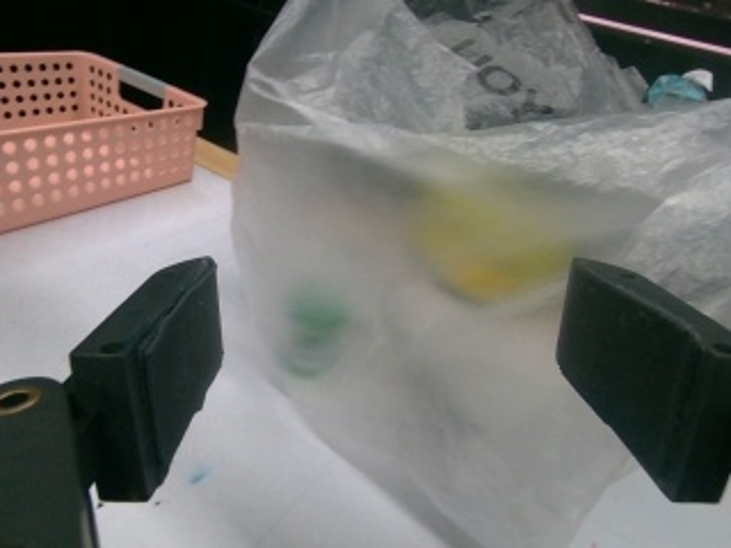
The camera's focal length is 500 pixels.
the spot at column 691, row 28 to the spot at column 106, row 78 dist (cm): 138.6
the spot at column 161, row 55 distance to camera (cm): 137.4
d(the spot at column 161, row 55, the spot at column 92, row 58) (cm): 94.2
